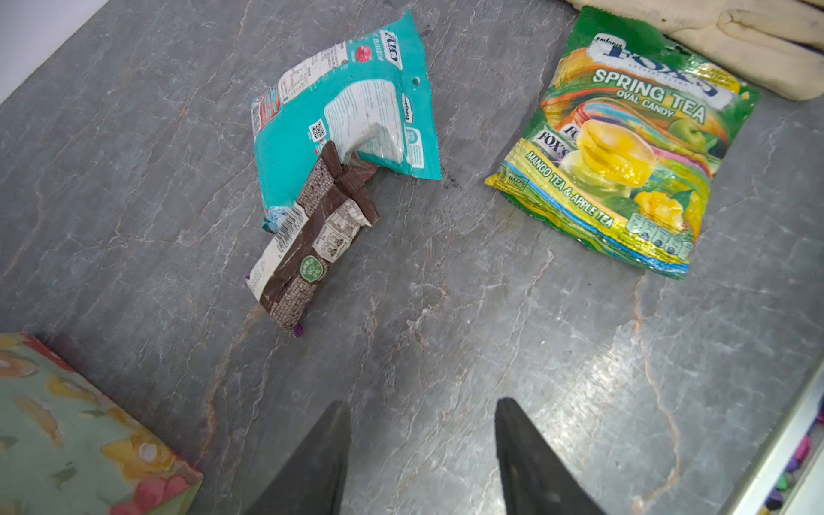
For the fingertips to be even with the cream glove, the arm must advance 7.9 inches.
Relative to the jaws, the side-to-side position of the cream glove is 9.8 inches to the right.
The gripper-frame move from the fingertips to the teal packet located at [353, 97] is 1.6 inches to the left, 3.5 inches up and 6.1 inches forward.
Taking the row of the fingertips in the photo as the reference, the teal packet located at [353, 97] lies above it.
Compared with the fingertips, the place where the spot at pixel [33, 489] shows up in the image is lower.
